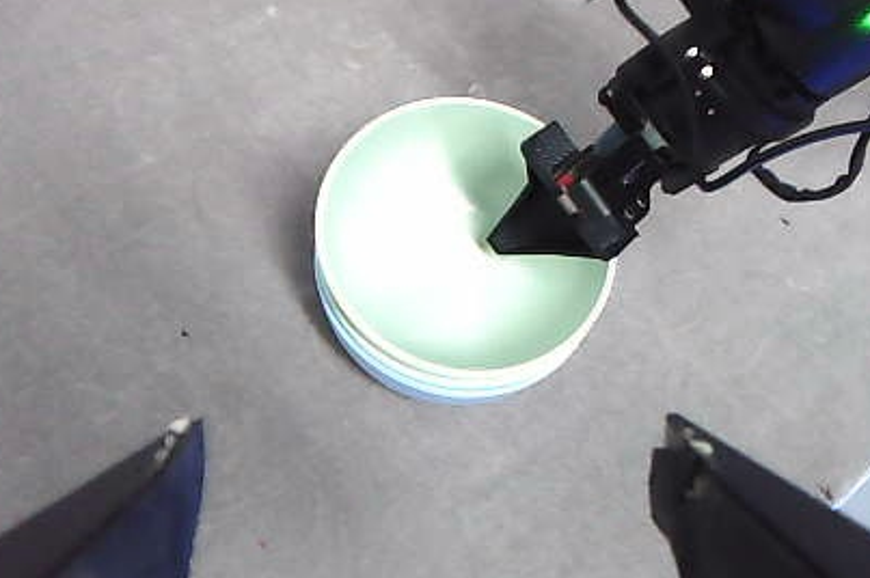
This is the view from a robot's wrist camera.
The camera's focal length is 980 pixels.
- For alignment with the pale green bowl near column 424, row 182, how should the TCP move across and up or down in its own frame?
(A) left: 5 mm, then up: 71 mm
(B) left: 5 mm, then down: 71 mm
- B
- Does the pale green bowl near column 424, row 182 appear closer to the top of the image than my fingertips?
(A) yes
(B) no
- A
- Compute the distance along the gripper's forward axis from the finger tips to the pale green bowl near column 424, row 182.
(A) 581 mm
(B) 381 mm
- B
